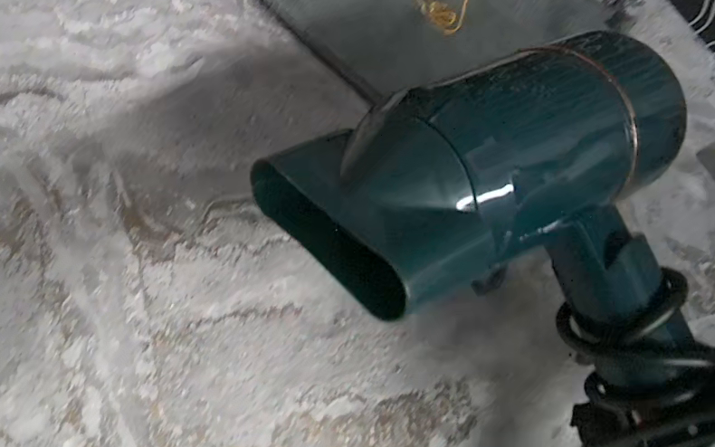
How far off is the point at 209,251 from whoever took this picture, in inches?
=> Its depth is about 10.8 inches.
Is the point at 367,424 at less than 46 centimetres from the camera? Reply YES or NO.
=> YES
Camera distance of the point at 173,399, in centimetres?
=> Close to 24.4 centimetres.
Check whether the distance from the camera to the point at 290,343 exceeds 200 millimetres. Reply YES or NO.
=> YES
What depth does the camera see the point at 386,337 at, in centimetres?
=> 31.3 centimetres or so.
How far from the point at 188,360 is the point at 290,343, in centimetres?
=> The distance is about 5.0 centimetres.
